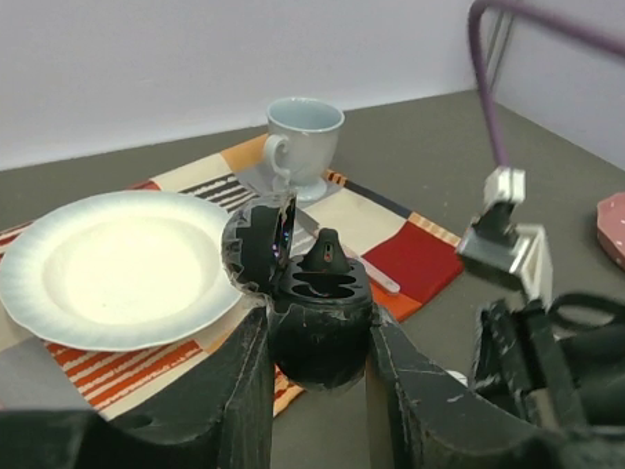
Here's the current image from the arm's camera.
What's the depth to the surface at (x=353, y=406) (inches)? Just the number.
16.0

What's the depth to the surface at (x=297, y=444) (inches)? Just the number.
14.8

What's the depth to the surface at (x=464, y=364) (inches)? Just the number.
17.8

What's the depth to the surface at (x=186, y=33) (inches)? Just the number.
26.8

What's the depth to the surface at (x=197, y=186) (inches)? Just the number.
24.0

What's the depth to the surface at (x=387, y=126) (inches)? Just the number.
32.3

